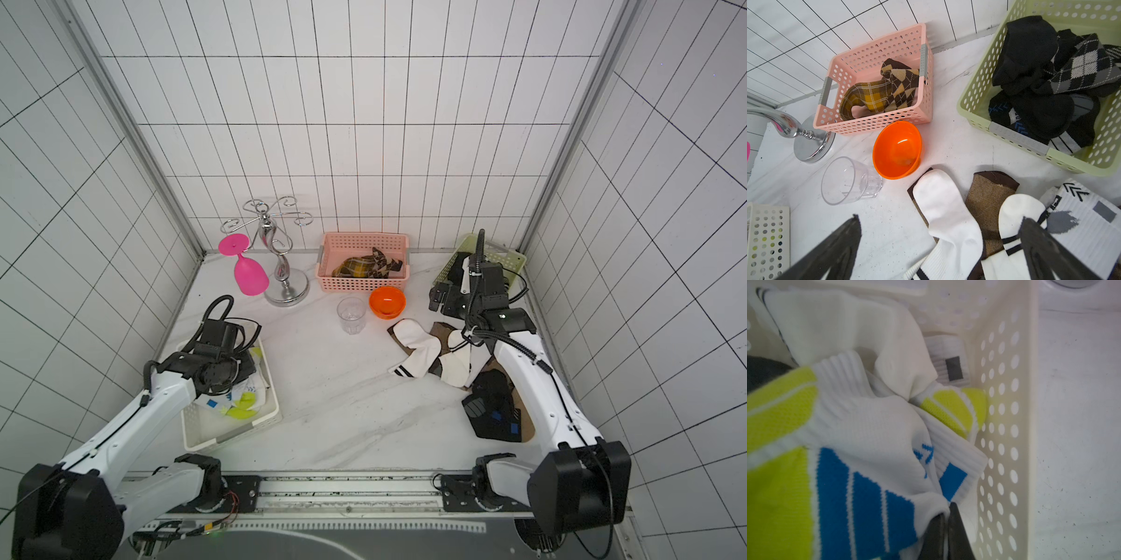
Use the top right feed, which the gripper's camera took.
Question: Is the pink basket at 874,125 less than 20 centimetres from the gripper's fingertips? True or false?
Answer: False.

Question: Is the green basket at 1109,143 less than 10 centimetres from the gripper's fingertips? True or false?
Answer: False.

